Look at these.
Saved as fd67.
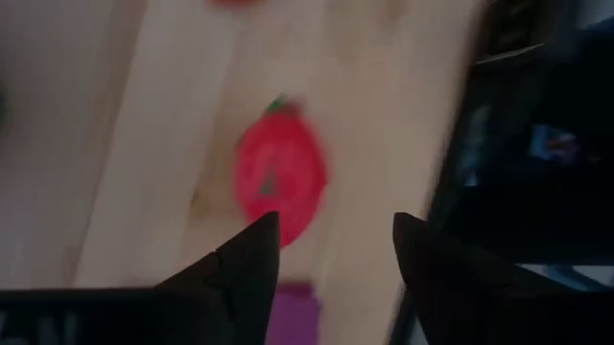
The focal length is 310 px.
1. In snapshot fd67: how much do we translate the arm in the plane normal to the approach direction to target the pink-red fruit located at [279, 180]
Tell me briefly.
1.0 in left and 0.1 in up.
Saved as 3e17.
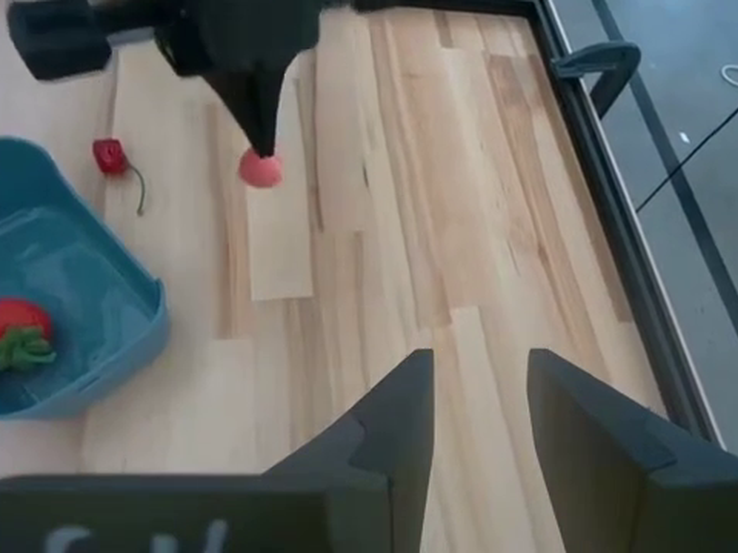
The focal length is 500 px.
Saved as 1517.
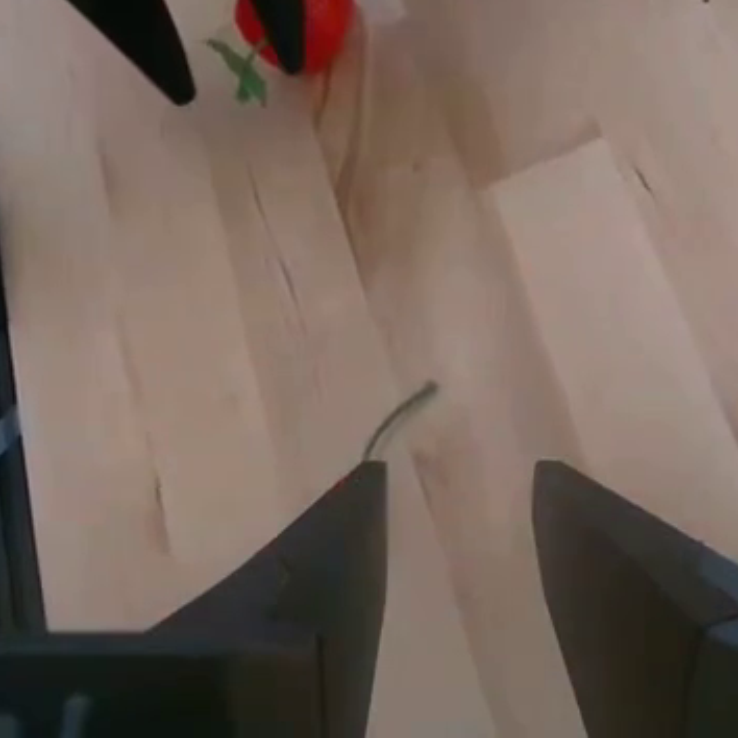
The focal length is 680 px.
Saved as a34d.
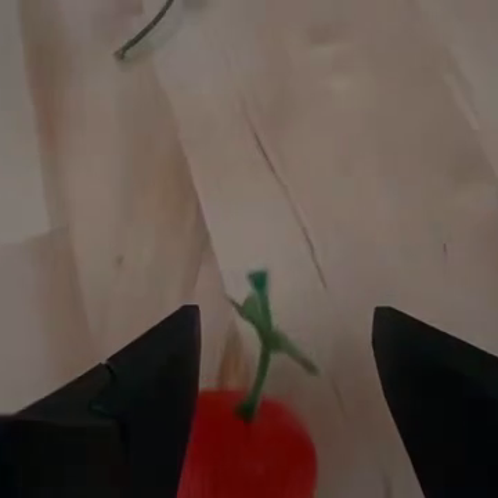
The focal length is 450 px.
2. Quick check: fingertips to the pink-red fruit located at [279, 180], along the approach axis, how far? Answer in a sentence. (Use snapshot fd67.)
It's 1.7 in.
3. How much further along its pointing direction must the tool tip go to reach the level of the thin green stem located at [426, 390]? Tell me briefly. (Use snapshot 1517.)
4.4 in ahead.
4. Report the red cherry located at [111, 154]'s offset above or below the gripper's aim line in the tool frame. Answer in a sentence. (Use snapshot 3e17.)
Go 0.7 in up.
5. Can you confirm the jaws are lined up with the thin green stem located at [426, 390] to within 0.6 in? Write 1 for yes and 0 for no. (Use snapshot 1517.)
0
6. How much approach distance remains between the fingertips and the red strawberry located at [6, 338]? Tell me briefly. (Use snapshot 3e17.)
Looks like 5.6 in.
